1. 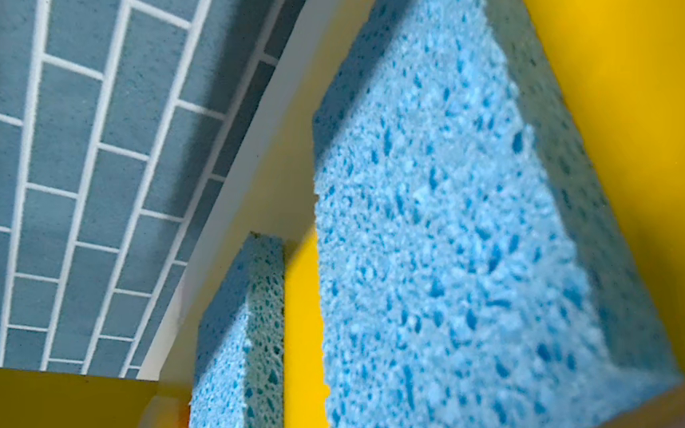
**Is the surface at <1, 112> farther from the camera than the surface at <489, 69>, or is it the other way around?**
the surface at <1, 112>

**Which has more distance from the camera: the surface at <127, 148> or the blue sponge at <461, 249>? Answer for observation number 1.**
the surface at <127, 148>

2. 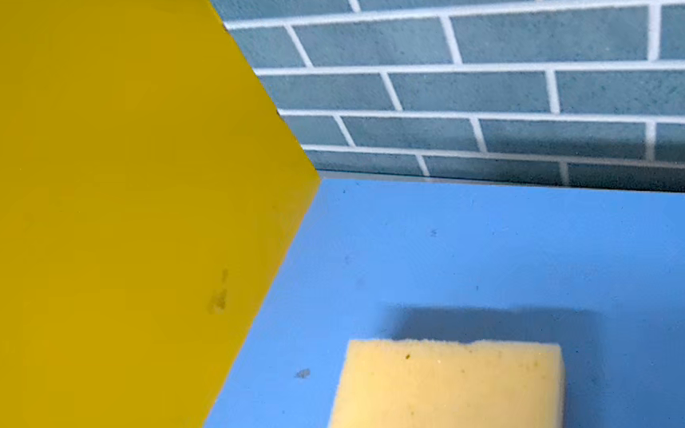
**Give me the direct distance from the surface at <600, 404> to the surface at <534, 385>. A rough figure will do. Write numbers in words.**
three centimetres

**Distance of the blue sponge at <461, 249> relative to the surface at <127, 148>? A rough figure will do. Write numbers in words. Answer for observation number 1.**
forty-three centimetres

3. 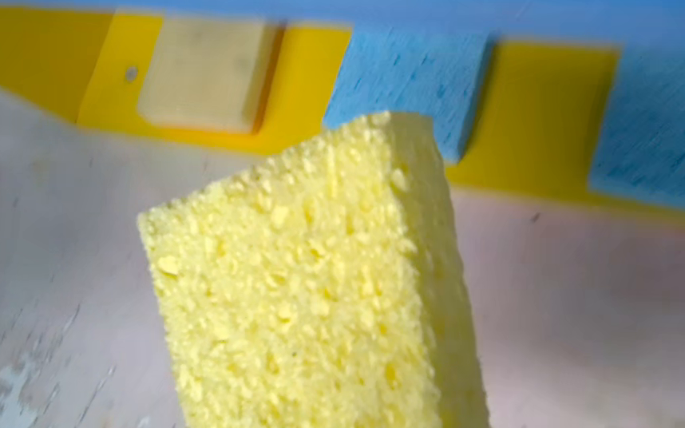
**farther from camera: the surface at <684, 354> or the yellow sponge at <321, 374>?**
the surface at <684, 354>

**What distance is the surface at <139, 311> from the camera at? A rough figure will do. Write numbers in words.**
thirty-four centimetres

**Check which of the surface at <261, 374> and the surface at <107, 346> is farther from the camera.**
the surface at <107, 346>

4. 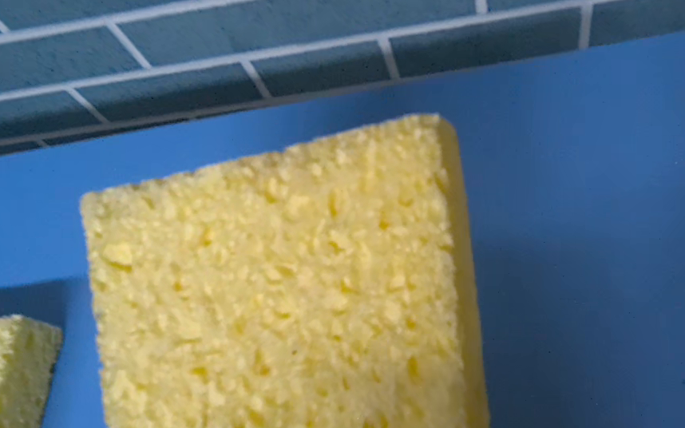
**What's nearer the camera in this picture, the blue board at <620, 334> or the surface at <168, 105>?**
the blue board at <620, 334>

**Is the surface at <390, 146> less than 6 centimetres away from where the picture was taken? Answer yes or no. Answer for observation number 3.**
no

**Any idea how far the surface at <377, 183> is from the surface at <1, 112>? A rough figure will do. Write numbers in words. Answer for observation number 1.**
forty centimetres

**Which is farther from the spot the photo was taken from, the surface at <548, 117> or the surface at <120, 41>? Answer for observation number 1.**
the surface at <120, 41>

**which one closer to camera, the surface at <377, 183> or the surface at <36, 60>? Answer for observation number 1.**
the surface at <377, 183>

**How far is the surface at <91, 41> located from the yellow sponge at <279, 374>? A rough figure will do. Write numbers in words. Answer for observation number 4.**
thirty-three centimetres

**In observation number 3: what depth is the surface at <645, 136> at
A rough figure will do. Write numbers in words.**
twenty-two centimetres

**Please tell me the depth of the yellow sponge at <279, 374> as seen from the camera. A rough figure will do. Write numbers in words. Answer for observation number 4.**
ten centimetres

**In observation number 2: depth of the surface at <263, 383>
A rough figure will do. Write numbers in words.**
twenty-one centimetres

